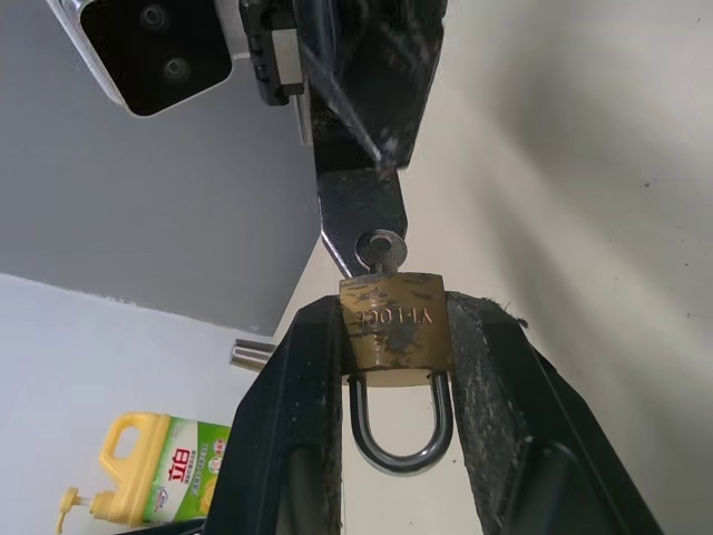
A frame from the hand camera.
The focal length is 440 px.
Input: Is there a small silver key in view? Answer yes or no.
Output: yes
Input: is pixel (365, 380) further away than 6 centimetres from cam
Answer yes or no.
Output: yes
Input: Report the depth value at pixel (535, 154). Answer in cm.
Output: 22.1 centimetres
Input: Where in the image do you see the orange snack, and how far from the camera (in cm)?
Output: not in this picture
